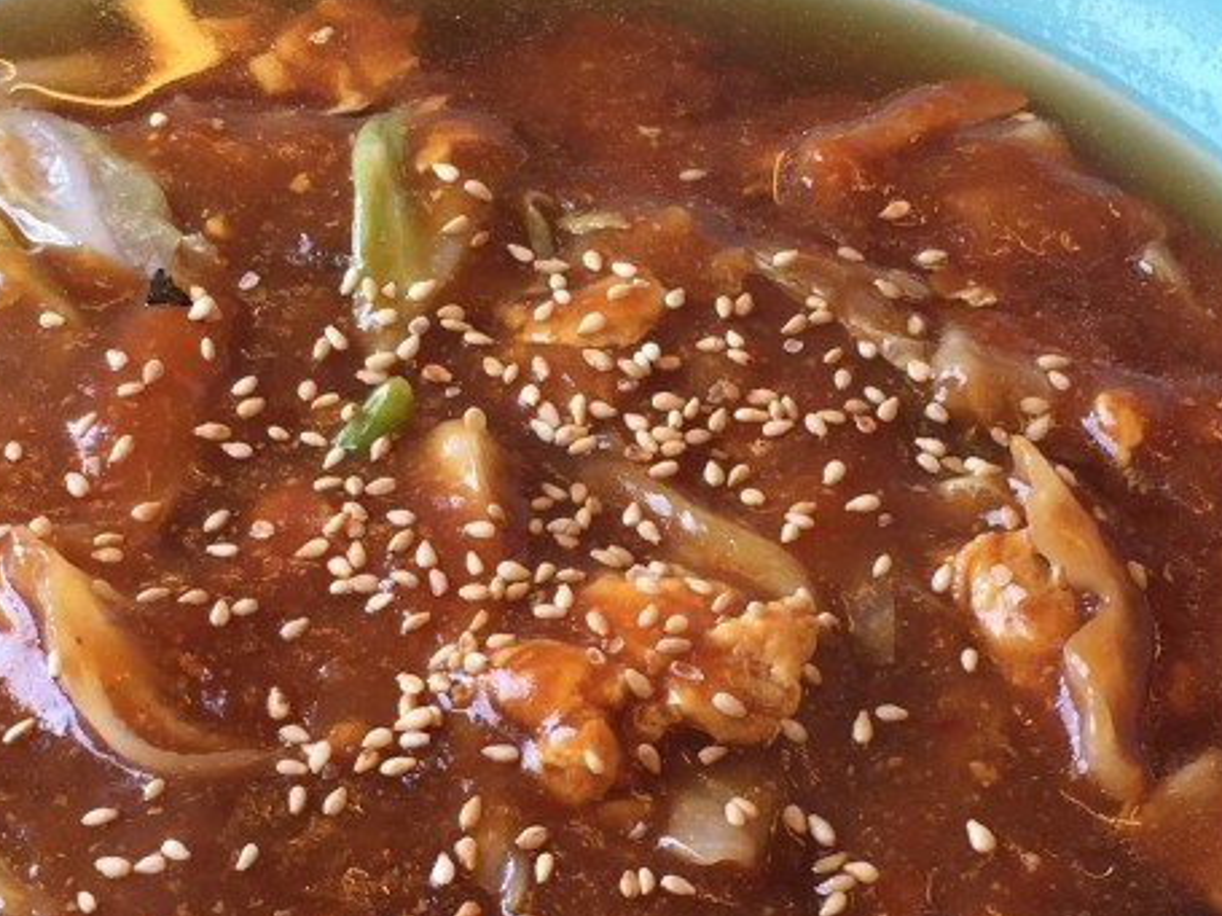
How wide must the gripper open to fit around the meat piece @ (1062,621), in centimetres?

The meat piece @ (1062,621): about 1.4 cm.

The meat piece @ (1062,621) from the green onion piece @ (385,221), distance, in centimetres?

Somewhere around 8.0 cm.

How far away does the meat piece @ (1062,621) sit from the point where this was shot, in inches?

About 14.3 in.

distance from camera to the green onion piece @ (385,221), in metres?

Roughly 0.392 m from the viewpoint.

